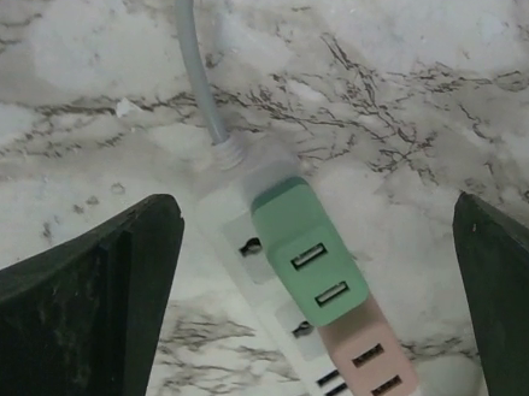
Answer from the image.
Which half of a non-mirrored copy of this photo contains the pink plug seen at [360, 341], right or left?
Right.

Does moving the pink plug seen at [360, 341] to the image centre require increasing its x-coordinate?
No.

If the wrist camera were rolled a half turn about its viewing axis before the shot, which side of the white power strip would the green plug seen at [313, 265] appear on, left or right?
Left.

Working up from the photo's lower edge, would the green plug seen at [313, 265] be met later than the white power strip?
No.

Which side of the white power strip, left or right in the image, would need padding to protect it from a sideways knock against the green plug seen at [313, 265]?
Right.

